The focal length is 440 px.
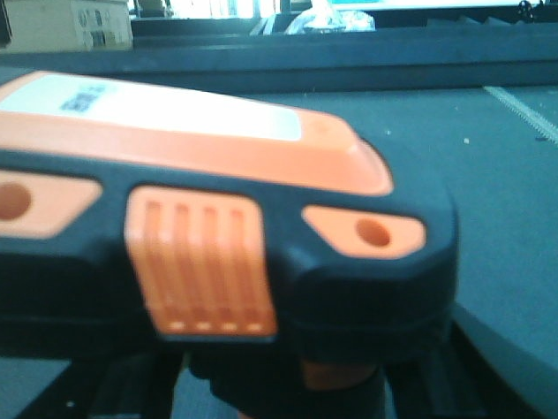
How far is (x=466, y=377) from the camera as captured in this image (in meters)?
0.08

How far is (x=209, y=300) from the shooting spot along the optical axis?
0.207 feet

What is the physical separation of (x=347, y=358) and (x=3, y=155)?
58 mm

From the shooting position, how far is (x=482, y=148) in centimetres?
52.6

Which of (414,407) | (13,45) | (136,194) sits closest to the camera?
(136,194)

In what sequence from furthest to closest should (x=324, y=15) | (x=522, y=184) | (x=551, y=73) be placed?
1. (x=324, y=15)
2. (x=551, y=73)
3. (x=522, y=184)

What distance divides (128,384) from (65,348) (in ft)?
0.08

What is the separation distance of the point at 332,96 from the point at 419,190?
2.188ft

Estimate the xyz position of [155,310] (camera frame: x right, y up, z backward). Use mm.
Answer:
(-18, -15, -63)

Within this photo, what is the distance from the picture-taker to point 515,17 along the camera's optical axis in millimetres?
1531

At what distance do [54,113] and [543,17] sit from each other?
71.73 inches

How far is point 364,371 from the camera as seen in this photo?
0.09 meters

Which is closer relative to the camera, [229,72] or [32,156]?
[32,156]

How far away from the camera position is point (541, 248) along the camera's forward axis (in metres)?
0.36

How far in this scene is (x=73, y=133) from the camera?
0.223 ft

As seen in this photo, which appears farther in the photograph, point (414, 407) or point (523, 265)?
point (523, 265)

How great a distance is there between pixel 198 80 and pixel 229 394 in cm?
70.3

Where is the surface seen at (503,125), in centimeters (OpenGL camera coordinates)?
(30.0, 11.2, -57.8)

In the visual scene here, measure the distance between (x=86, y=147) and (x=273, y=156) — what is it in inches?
1.13

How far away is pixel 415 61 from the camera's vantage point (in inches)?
27.42

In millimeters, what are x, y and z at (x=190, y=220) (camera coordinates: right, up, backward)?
(-12, -2, -61)

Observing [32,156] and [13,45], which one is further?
[13,45]

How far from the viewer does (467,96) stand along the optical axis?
679mm
